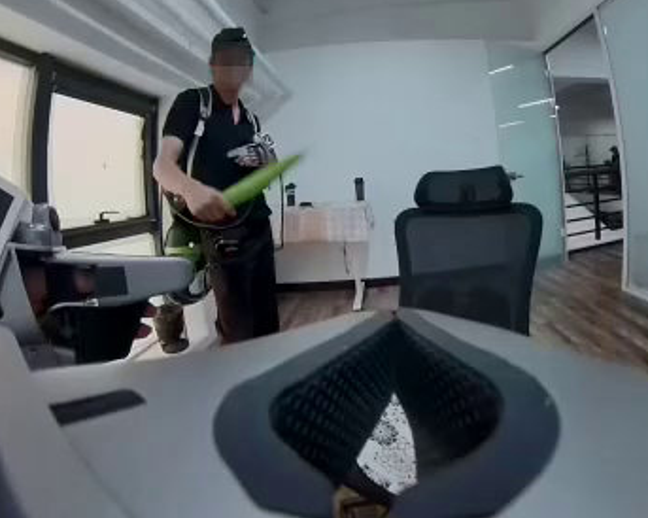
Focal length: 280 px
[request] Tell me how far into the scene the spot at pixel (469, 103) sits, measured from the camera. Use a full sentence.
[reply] The spot at pixel (469, 103) is at a depth of 2.17 m.
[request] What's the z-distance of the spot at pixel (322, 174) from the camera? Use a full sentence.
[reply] Measured from the camera, the spot at pixel (322, 174) is 2.62 m away.
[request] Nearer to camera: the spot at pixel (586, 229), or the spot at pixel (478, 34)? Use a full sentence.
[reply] Of the spot at pixel (586, 229) and the spot at pixel (478, 34), nearest the camera position is the spot at pixel (478, 34).
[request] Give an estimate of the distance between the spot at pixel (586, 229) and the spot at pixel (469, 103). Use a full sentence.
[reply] Taking depth into account, the spot at pixel (586, 229) and the spot at pixel (469, 103) are 2.16 m apart.
